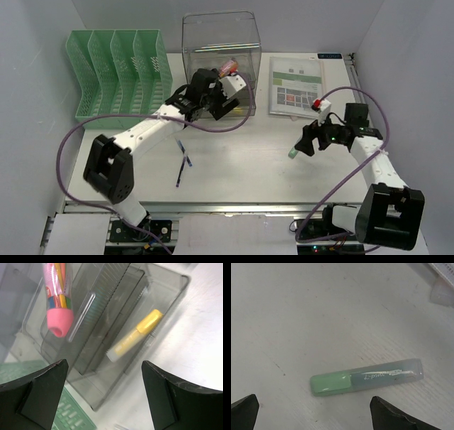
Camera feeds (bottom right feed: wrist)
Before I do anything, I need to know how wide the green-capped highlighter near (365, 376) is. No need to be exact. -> about 2 centimetres
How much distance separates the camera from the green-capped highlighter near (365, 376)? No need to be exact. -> about 22 centimetres
